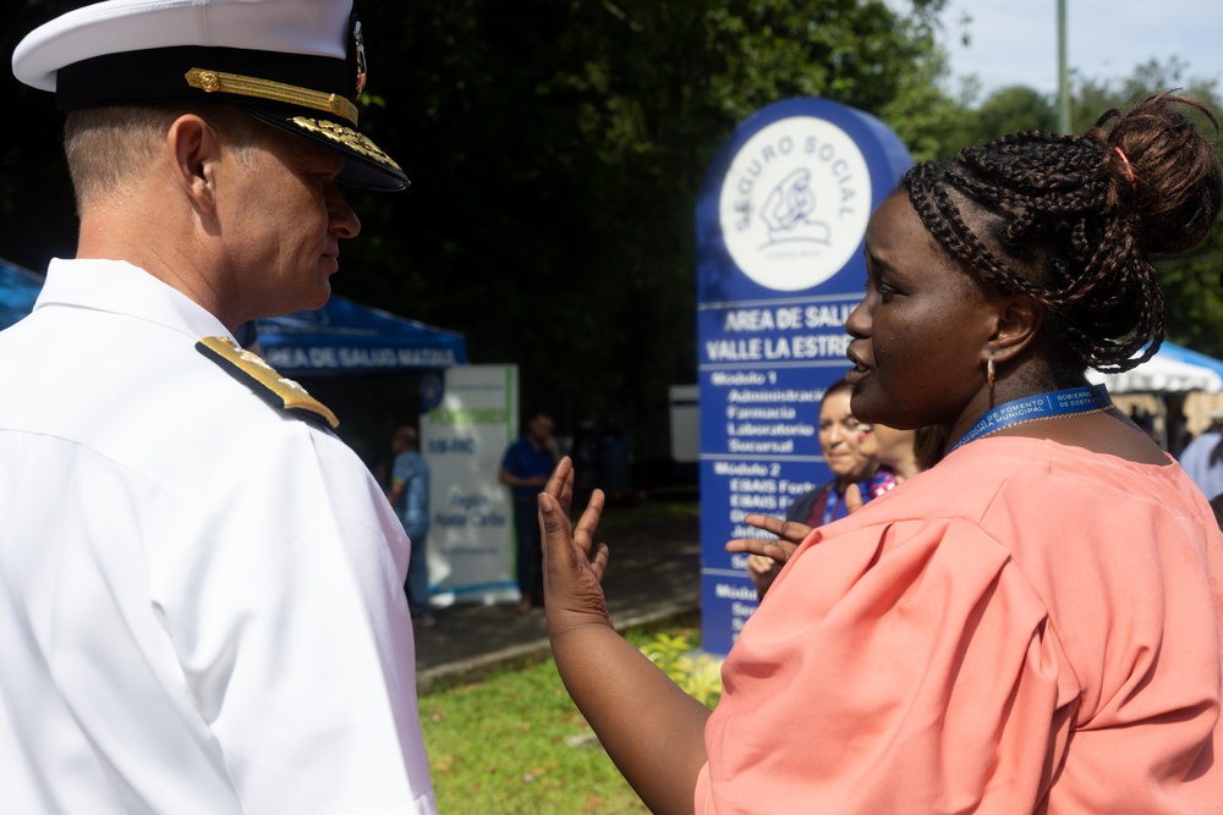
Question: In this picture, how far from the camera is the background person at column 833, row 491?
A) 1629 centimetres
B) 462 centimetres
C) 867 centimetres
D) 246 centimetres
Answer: B) 462 centimetres

